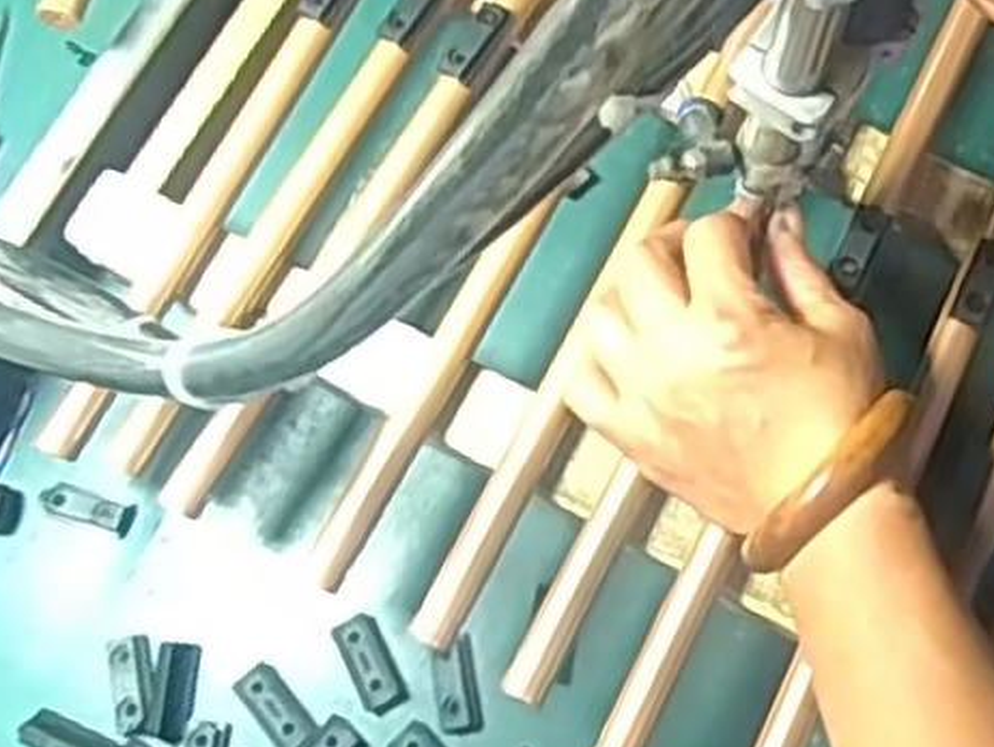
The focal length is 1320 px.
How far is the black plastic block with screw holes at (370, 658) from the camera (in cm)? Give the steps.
Edge pixels: (348, 619), (391, 711)
Physical span ≈ 3.9 cm
Span in the image = sqrt((391 - 348)^2 + (711 - 619)^2) = 102 px
Distance = focal length * physical span / span in the image = 1320 * 3.9 / 102 = 50.5 cm
